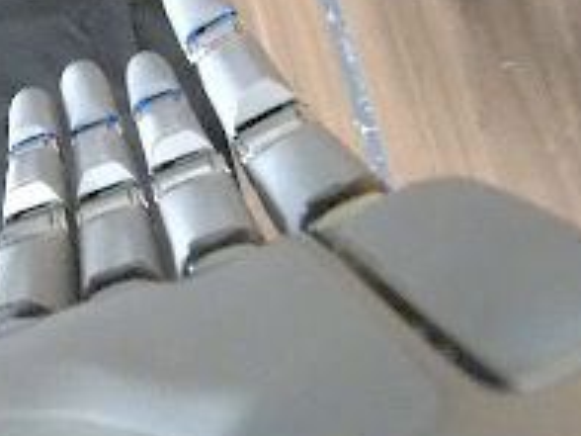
**Question:** So how far away from us is the point at 348,57 in this picture in inches?
**Answer:** 11.5in.

**Question:** Which is the closer of the two, the point at 336,16 or the point at 558,185?
**Answer:** The point at 558,185.

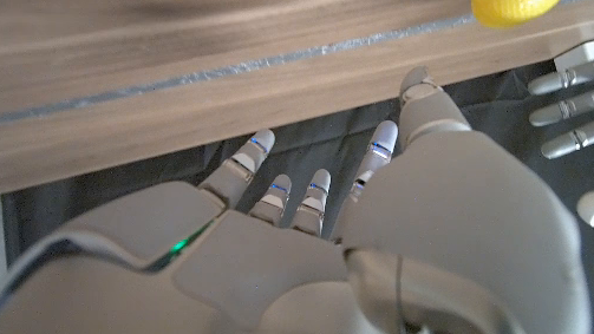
**Question:** So how far away from us is the point at 337,176 in this picture in inches?
**Answer:** 22.2in.

**Question:** Which is the closer of the two, the point at 15,179 or the point at 574,172?
**Answer:** The point at 15,179.

